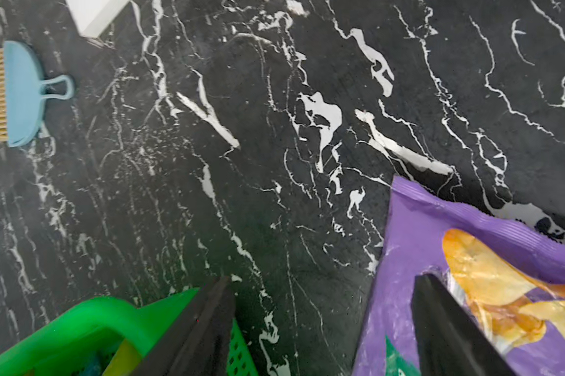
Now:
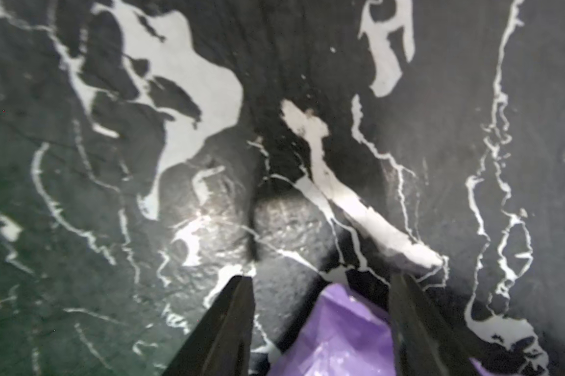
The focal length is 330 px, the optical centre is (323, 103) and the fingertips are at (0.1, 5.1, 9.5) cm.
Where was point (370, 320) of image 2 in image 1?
[423, 200]
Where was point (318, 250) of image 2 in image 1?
[388, 175]
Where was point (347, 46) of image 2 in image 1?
[369, 83]
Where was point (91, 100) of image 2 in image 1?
[298, 129]
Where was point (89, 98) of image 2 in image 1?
[297, 128]
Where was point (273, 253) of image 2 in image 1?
[369, 180]
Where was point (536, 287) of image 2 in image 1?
[522, 177]
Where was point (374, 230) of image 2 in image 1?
[409, 158]
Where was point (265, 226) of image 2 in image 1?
[363, 166]
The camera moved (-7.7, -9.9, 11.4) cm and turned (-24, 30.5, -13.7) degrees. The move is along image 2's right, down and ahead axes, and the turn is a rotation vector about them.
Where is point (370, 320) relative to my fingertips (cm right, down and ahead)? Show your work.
In image 1: (423, 200)
Lens distortion: small
With the camera's turn undone = (423, 200) rotated by (24, -30.5, 13.7) degrees = (233, 55)
Disparity in y = 55 − 320 = -265 px
Pixels from centre = 55 − 103 = -48 px
Depth = (focal length × move down − pixels from centre × move ahead) / disparity = (330 × (-9.9) − (-48) × 11.4) / (-265) = (-3267 − (-547.2)) / (-265) = -2719.8 / (-265) = 10.3 cm
Right of the camera ≈ 1.5 cm
Down from the camera ≈ 6.3 cm
From the fingertips = (right, down, depth) − fingertips = (1.5, 6.3, 10.3) − (0.1, 5.1, 9.5) = (1.4, 1.2, 0.8) cm
Between the fingers? maybe
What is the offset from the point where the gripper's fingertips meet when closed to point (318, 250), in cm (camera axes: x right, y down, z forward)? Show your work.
In image 1: (388, 175)
Lens distortion: small
With the camera's turn undone = (388, 175) rotated by (24, -30.5, 13.7) degrees = (204, 24)
Disparity in y = 24 − 250 = -226 px
Pixels from centre = 24 − 103 = -79 px
Depth = (focal length × move down − pixels from centre × move ahead) / disparity = (330 × (-9.9) − (-79) × 11.4) / (-226) = (-3267 − (-900.6)) / (-226) = -2366.4 / (-226) = 10.5 cm
Right of the camera ≈ -0.2 cm
Down from the camera ≈ 4.4 cm
From the fingertips = (right, down, depth) − fingertips = (-0.2, 4.4, 10.5) − (0.1, 5.1, 9.5) = (-0.3, -0.7, 1.0) cm
Between the fingers? maybe
